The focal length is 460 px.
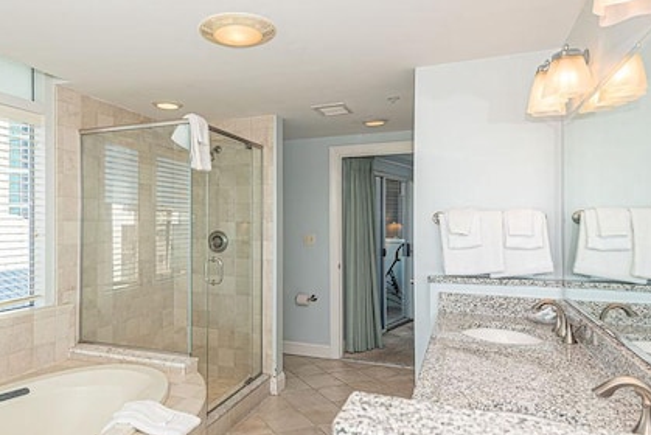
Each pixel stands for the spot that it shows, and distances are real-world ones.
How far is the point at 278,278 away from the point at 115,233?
4.42ft

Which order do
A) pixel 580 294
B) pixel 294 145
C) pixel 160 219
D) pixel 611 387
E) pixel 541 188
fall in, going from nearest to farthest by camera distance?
pixel 611 387, pixel 580 294, pixel 541 188, pixel 160 219, pixel 294 145

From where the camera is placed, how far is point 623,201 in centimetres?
165

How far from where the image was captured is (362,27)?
2.10 metres

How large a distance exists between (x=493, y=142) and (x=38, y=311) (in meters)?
2.74

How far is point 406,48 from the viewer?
7.78 ft

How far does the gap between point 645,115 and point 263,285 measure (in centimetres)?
279

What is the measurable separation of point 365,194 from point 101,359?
3213 millimetres

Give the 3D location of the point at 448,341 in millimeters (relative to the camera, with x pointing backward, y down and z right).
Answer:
(-1914, 490, 472)

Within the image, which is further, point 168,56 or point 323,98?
point 323,98

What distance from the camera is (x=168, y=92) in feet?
9.83

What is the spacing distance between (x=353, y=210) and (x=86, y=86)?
2915 mm

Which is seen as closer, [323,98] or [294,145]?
[323,98]

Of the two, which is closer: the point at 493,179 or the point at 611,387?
the point at 611,387

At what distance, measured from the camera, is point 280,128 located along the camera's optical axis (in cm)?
386

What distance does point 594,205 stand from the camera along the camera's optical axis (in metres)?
1.89

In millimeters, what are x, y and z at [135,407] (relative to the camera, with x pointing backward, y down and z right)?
(-1859, 809, -809)

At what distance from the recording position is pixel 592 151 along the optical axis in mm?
1901

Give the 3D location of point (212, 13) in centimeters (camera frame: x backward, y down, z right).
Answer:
(-187, -85, -48)

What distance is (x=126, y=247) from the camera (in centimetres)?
314

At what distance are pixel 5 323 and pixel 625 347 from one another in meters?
2.79

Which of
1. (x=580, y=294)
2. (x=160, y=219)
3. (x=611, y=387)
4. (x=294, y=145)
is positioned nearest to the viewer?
(x=611, y=387)

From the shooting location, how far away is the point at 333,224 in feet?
15.4
